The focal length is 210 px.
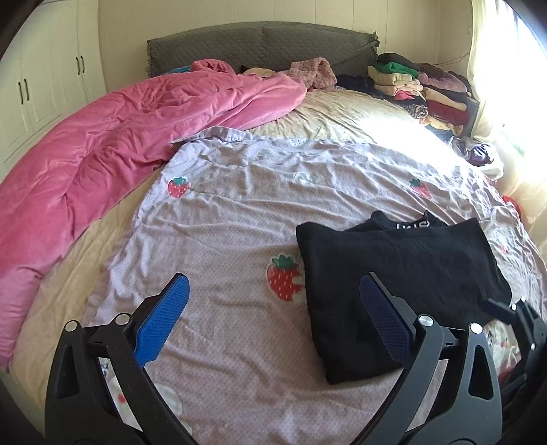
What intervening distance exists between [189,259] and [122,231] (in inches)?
7.80

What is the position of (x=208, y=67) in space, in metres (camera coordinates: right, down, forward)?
(-0.387, -0.901, 0.981)

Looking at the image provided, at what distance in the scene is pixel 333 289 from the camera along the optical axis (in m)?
0.24

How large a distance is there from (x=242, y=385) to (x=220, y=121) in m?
0.70

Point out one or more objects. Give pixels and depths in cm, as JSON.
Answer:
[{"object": "black garment", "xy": [403, 274], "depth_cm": 25.0}, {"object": "grey headboard", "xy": [260, 45], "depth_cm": 136.3}, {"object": "lilac strawberry-print sheet", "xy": [222, 219], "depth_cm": 35.7}, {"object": "pink duvet", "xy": [120, 144], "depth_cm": 46.1}]

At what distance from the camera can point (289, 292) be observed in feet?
0.88

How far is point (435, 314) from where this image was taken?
20.0 centimetres

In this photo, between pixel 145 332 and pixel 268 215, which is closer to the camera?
pixel 145 332

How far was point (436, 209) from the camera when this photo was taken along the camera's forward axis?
375 mm

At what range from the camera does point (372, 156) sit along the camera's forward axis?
1.696 ft

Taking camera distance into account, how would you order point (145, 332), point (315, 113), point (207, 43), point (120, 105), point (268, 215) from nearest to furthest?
point (145, 332), point (268, 215), point (120, 105), point (315, 113), point (207, 43)

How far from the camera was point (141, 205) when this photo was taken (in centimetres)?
37.9

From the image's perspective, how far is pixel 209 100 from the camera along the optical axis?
23.99 inches

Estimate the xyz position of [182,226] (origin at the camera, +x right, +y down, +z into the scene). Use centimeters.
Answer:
(-15.9, 1.5, 34.8)

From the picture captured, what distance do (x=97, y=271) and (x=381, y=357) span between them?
1.534ft

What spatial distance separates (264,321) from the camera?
0.777ft

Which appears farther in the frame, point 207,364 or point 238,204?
point 238,204

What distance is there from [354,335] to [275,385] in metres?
0.10
